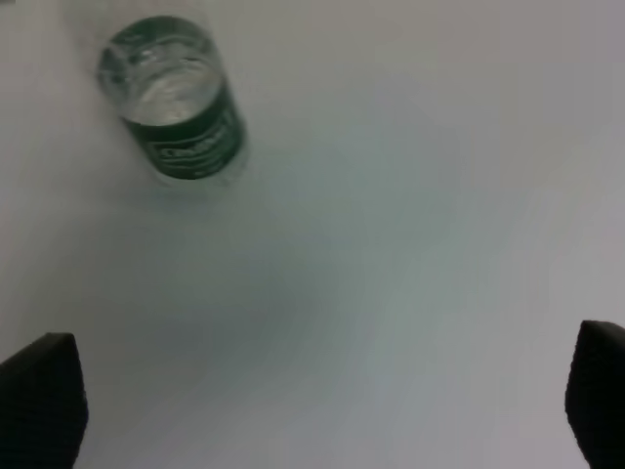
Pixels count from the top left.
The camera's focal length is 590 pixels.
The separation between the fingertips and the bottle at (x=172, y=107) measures 0.183 metres.
